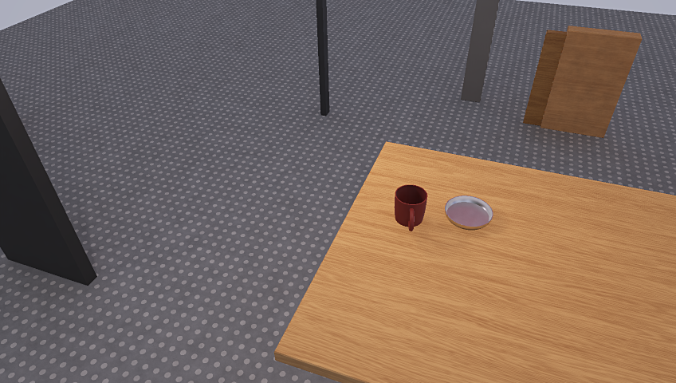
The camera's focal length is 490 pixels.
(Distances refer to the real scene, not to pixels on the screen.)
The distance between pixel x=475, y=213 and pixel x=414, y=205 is 6.9 inches.
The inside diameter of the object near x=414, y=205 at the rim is 2.8 inches.
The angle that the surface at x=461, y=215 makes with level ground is 0 degrees.
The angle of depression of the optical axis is 39 degrees.
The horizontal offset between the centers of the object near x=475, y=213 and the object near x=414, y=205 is 5.6 inches.
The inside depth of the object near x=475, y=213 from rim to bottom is 0.6 inches.
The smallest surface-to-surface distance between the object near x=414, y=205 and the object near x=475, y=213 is 1.9 inches.
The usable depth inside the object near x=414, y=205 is 2.7 inches.
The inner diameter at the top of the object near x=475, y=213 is 4.3 inches.
